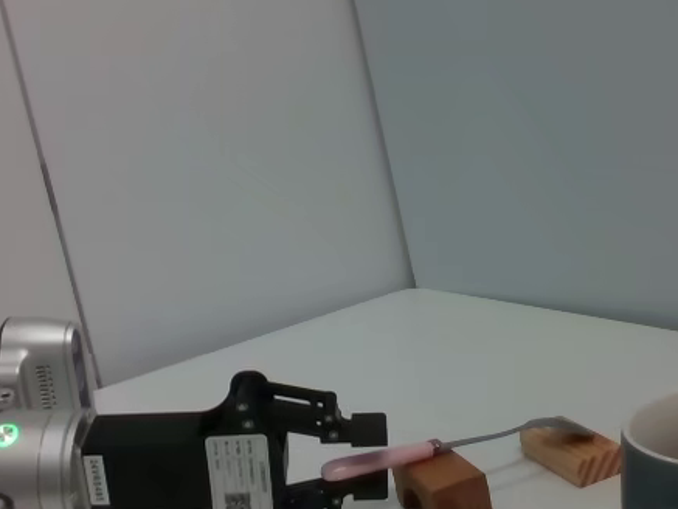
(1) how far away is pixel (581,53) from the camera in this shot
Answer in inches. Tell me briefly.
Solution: Pixel (581,53) sits 27.8 inches from the camera.
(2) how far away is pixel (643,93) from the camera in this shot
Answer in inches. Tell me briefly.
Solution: Pixel (643,93) sits 26.1 inches from the camera.
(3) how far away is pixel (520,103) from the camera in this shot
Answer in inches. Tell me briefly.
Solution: Pixel (520,103) sits 30.7 inches from the camera.
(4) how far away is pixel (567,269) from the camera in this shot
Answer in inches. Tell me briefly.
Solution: Pixel (567,269) sits 31.1 inches from the camera.
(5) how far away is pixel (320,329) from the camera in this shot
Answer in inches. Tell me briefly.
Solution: Pixel (320,329) sits 36.5 inches from the camera.
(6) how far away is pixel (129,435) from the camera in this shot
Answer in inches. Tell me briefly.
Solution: Pixel (129,435) sits 18.3 inches from the camera.
